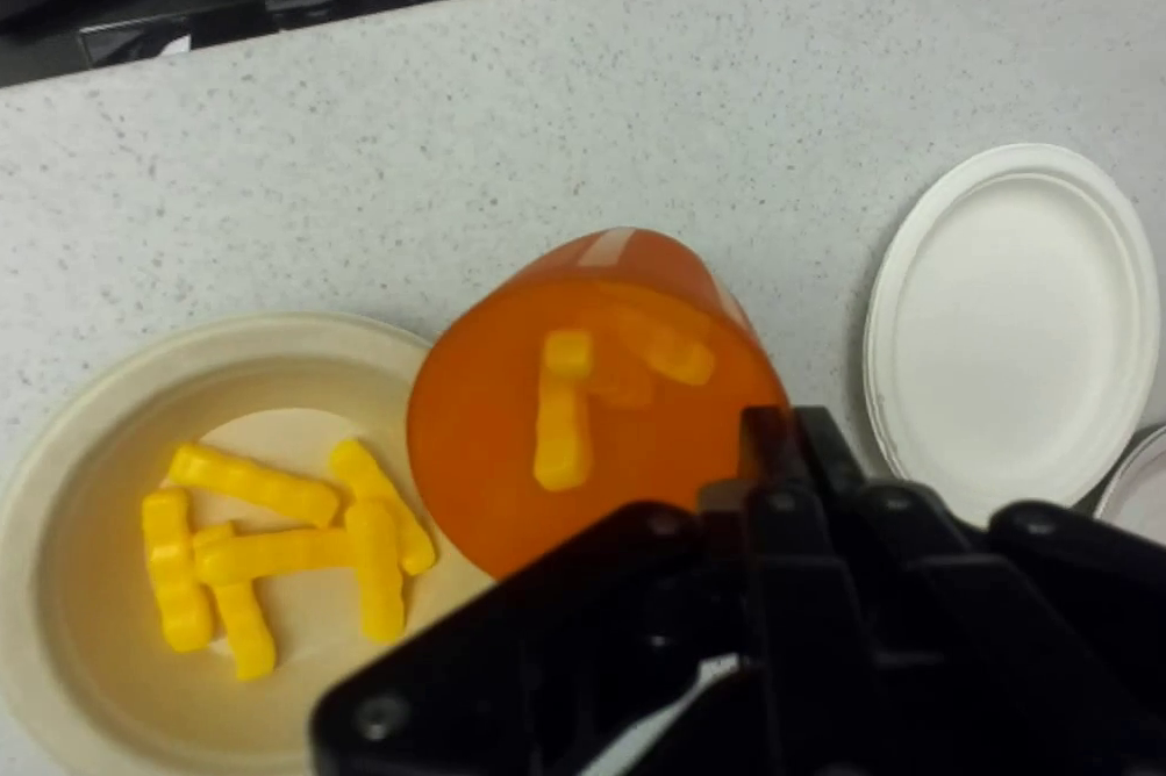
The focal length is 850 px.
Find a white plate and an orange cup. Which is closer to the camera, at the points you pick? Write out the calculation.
White plate: at (1014, 318), depth: about 41.7 cm
Orange cup: at (621, 286), depth: about 17.2 cm
Comparison: 17.2 < 41.7
Closer to the camera: orange cup
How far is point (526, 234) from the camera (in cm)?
31.5
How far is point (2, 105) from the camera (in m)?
0.248
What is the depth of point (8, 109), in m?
0.249
